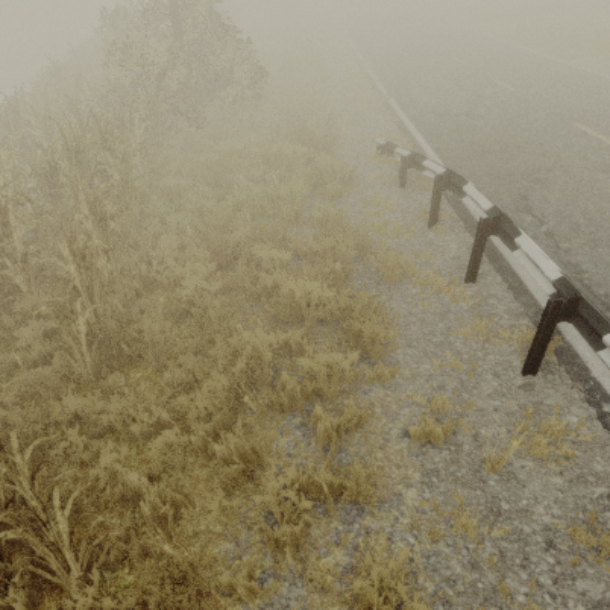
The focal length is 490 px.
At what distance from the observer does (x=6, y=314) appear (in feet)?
19.4

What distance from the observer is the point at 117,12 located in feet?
59.2

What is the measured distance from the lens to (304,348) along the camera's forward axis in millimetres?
5776

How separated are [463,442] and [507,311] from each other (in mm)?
2436

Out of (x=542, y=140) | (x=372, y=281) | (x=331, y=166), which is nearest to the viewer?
(x=372, y=281)

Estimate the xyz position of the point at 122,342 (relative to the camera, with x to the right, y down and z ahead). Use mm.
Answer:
(-2248, 461, 5652)

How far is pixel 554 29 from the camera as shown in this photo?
26.3 metres

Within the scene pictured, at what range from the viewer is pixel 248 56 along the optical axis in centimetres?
1588

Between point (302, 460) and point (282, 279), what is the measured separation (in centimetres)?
293

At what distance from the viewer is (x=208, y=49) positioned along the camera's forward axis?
15872 millimetres

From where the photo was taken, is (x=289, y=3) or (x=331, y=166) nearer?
(x=331, y=166)

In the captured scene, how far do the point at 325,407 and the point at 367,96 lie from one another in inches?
611

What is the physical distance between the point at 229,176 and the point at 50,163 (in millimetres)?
3808

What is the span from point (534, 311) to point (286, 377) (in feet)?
11.2

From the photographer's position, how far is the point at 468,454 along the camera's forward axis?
15.4ft

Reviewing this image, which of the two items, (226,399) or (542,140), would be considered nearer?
(226,399)

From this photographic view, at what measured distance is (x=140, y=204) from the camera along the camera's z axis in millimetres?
9132

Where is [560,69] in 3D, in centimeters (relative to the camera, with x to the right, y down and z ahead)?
(897, -839, 1976)

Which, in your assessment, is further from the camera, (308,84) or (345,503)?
(308,84)

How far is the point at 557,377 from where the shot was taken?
18.4 ft

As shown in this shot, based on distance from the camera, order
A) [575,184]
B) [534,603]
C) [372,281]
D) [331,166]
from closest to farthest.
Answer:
[534,603]
[372,281]
[575,184]
[331,166]
